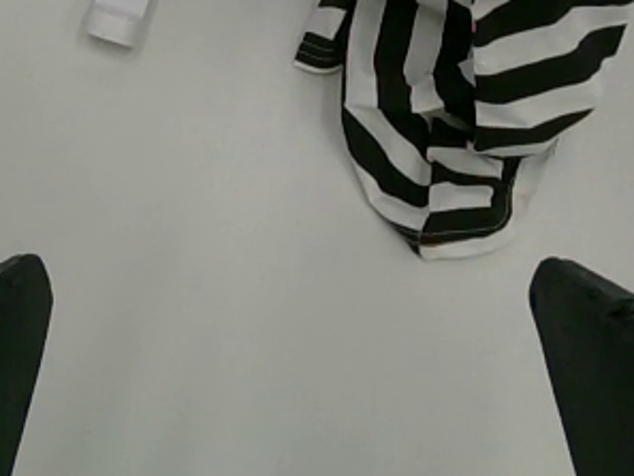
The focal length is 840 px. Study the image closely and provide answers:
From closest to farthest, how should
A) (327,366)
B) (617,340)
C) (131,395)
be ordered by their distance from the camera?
(617,340) → (131,395) → (327,366)

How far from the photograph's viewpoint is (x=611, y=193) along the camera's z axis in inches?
20.71

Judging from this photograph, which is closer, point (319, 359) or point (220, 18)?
point (319, 359)

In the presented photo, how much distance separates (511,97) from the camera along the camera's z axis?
0.42 m

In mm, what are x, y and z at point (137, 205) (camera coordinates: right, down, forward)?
(-96, -18, 444)

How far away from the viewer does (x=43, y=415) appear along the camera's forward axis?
390 millimetres

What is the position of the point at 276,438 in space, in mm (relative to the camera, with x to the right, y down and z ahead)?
(-20, 97, 412)

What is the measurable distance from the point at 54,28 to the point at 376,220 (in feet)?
0.71

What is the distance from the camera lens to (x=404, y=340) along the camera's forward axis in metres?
0.45

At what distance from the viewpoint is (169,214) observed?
17.56 inches

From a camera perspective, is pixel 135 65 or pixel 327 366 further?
pixel 135 65

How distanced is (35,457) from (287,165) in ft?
0.66

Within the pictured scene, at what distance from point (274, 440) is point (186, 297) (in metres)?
0.08

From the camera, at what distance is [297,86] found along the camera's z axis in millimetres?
500

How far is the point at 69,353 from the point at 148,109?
0.14m

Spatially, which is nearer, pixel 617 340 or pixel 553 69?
pixel 617 340

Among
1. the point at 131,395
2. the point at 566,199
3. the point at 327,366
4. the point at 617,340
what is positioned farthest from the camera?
the point at 566,199

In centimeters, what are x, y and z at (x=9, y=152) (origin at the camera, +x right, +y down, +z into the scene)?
(-16.4, -4.6, 43.8)

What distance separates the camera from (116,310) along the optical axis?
1.372 ft

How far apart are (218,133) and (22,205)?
11.5cm

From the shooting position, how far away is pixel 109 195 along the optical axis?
44.2cm

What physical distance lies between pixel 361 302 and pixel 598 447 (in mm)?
329

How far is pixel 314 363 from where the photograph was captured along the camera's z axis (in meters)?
0.43
